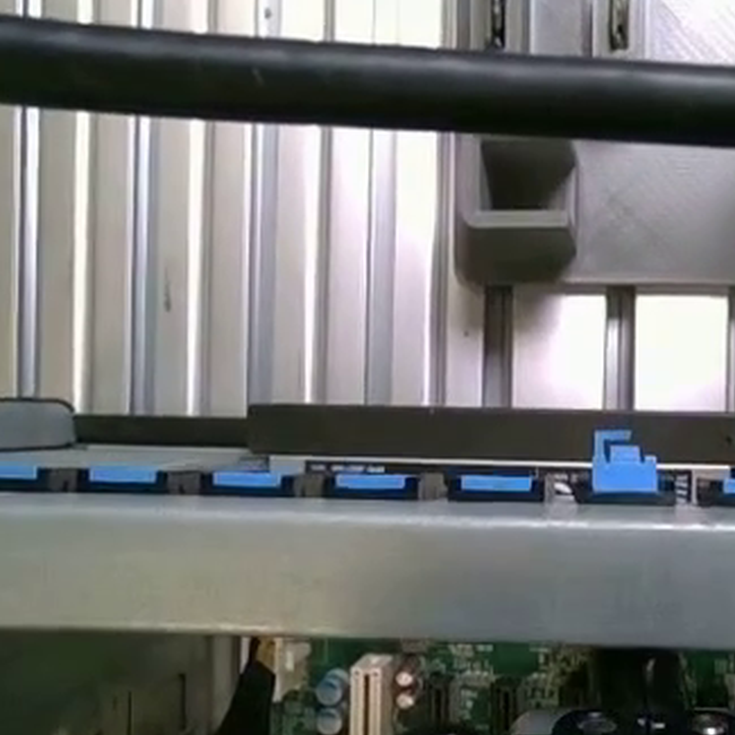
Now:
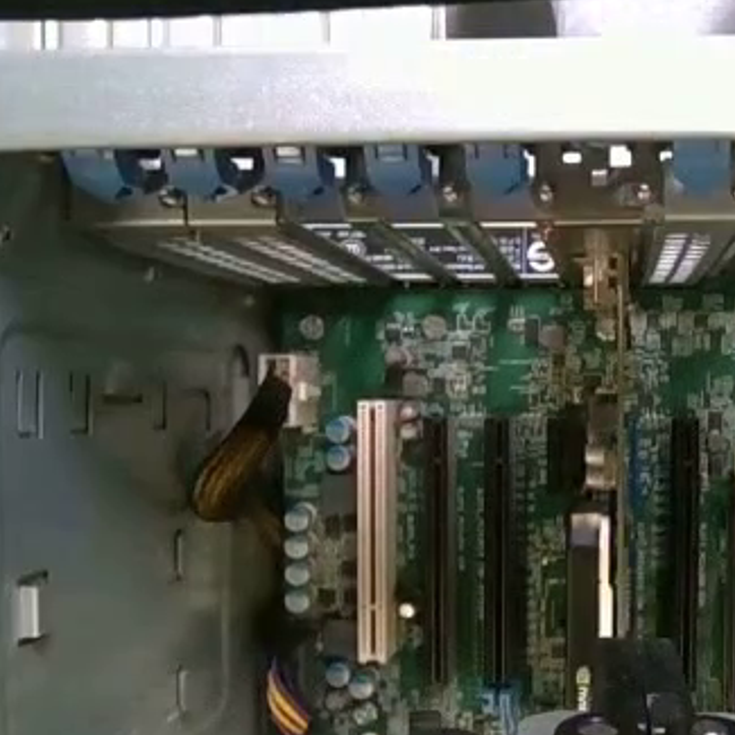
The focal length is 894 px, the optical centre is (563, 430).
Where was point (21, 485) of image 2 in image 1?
out of view
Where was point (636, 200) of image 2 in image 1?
hidden
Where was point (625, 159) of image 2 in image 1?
hidden
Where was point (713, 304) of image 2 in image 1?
out of view
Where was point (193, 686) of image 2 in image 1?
out of view
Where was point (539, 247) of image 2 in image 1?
hidden
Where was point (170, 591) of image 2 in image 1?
out of view
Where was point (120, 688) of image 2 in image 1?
out of view
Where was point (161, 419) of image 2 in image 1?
out of view
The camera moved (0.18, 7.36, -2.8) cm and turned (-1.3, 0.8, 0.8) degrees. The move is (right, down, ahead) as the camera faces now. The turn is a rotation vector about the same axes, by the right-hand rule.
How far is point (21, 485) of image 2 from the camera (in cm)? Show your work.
Same point in image 1: out of view, so can't triangulate
Depth ≈ 18.2 cm
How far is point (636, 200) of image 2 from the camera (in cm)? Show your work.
Same point in image 1: hidden, so can't triangulate
Depth ≈ 18.7 cm
